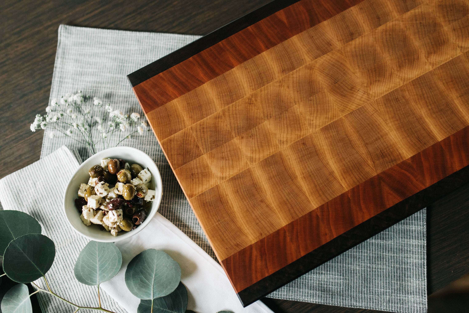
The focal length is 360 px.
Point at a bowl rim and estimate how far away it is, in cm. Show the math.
Location: (128, 233)
Opposite edges: (65, 218), (161, 181)
Size in the image = √((161 − 65)² + (218 − 181)²) = 103 px
Physical size ≈ 11.6 cm
Distance from the camera = focal length × physical size / size in the image = 360 × 11.6 / 103 = 40.5 cm
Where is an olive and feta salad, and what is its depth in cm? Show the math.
Location: (115, 195)
Opposite edges: (80, 217), (151, 174)
Size in the image = √((151 − 80)² + (217 − 174)²) = 83 px
Physical size ≈ 9.4 cm
Distance from the camera = focal length × physical size / size in the image = 360 × 9.4 / 83 = 40.8 cm
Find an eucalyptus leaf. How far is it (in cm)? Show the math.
Location: (152, 274)
Opposite edges: (125, 280), (180, 268)
Size in the image = √((180 − 125)² + (280 − 268)²) = 56 px
Physical size ≈ 6.9 cm
Distance from the camera = focal length × physical size / size in the image = 360 × 6.9 / 56 = 44.4 cm
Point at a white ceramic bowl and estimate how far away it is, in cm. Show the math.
Location: (85, 178)
Opposite edges: (72, 225), (149, 157)
Size in the image = √((149 − 72)² + (225 − 157)²) = 103 px
Physical size ≈ 12.0 cm
Distance from the camera = focal length × physical size / size in the image = 360 × 12.0 / 103 = 41.9 cm
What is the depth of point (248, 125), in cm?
41.2
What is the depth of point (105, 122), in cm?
52.4
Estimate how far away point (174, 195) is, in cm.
50.0
